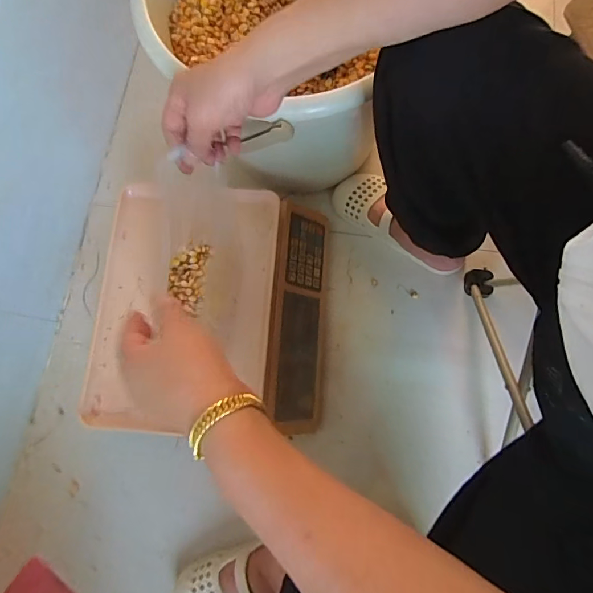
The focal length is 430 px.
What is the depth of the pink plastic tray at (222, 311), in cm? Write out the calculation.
Opposite edges: (149, 183), (149, 433)
Real span ≈ 33.8 cm
Span in the image = 433 − 183 = 250 px
Distance = focal length × real span ÷ span in the image = 430 × 33.8 ÷ 250 = 58.1 cm
